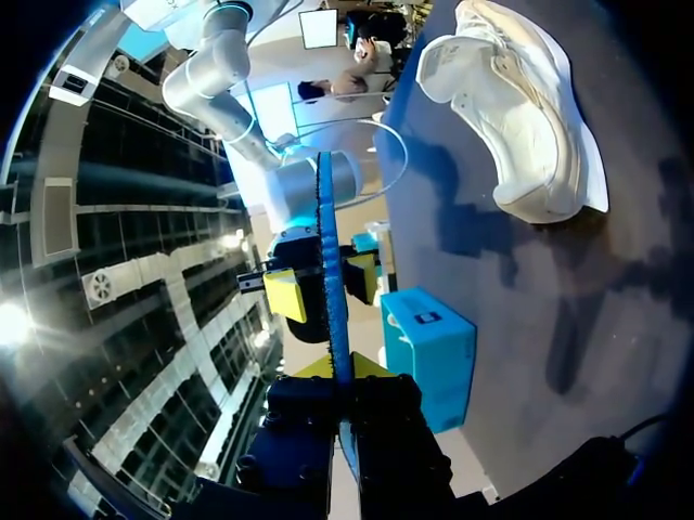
* **the point at [497, 373] depth (feet):** 1.0
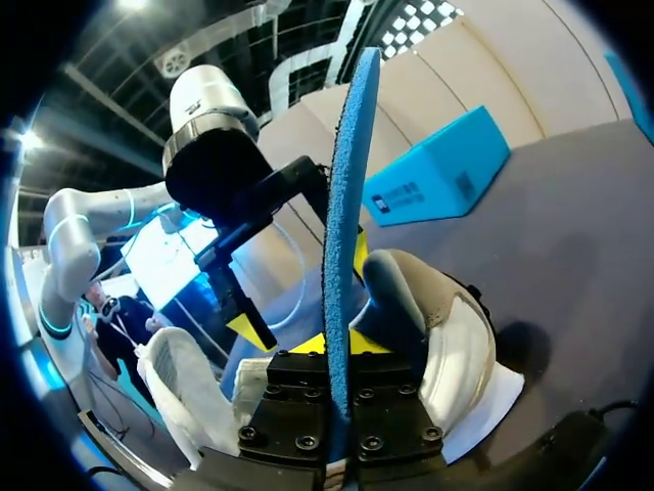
* **the point at [509, 152] depth (feet):** 1.2
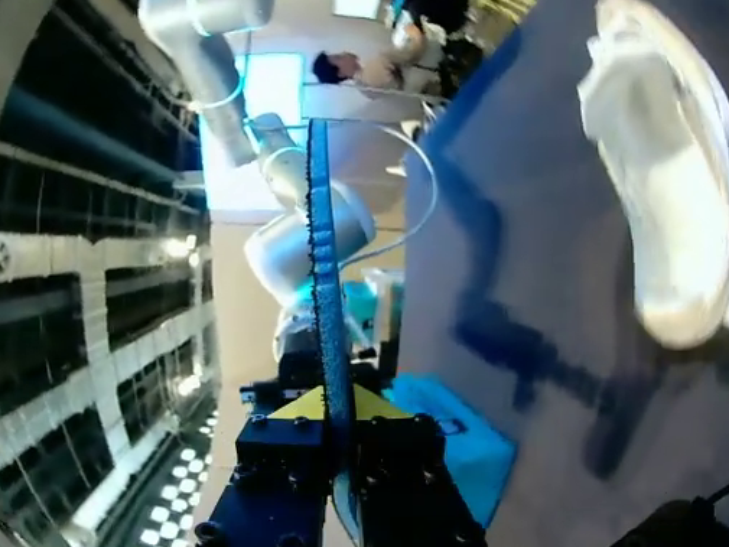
* **the point at [466, 386] depth (feet):** 1.8
